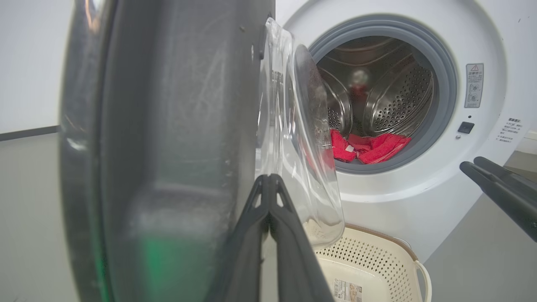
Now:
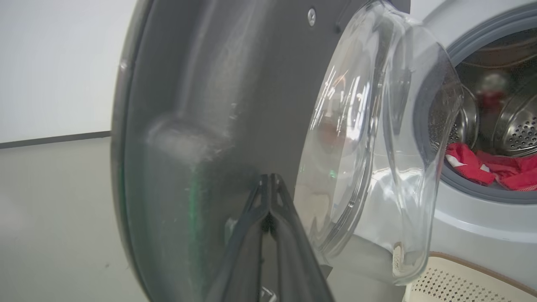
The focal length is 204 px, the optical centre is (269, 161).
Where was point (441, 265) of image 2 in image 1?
[328, 229]
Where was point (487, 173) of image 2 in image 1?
[349, 153]
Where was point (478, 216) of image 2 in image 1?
[347, 186]
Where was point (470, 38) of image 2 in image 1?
[323, 42]
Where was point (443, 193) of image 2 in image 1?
[321, 171]
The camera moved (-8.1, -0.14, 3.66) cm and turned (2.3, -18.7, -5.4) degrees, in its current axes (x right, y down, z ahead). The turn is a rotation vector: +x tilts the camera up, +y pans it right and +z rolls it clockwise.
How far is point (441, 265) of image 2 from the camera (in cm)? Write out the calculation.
Same point in image 1: (328, 229)
Lens distortion: too large to triangulate
Depth by eye ≈ 48.4 cm
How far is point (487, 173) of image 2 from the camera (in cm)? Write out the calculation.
Same point in image 1: (349, 153)
Lens distortion: too large to triangulate
Depth by eye ≈ 39.4 cm
